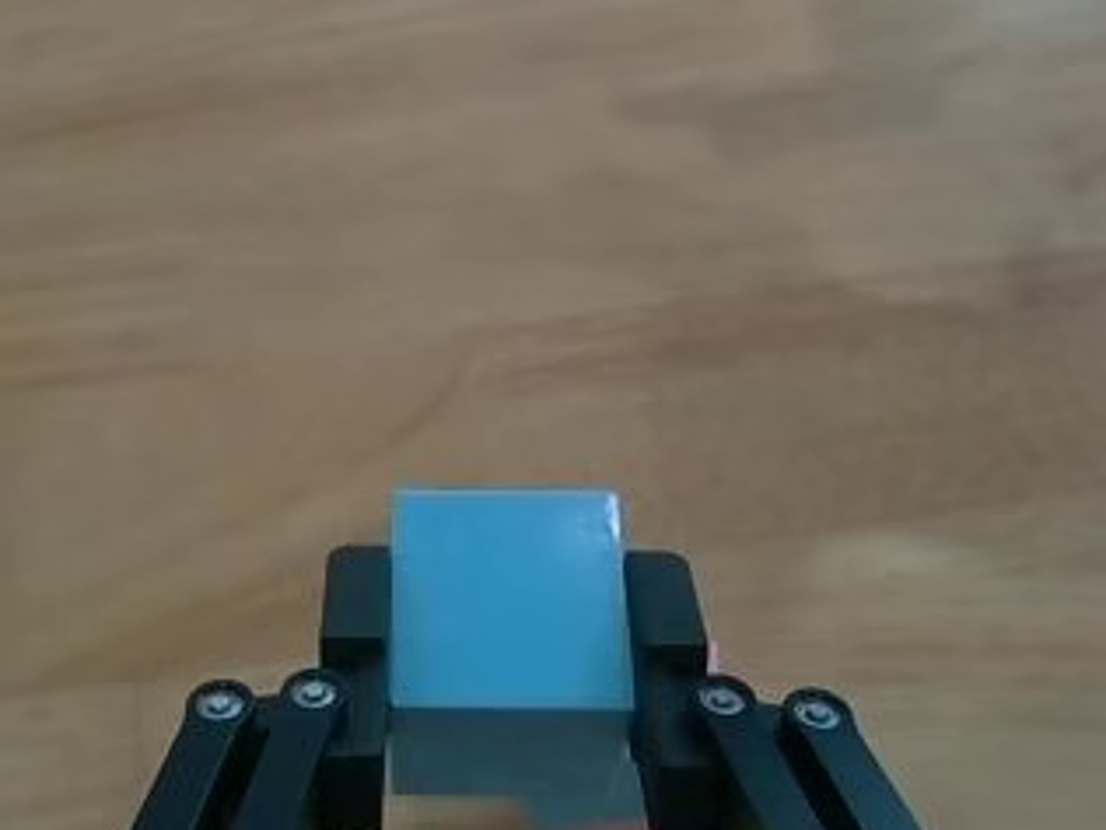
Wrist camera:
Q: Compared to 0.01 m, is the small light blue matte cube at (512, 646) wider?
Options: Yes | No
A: Yes
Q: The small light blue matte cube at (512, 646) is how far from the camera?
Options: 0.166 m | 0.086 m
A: 0.166 m
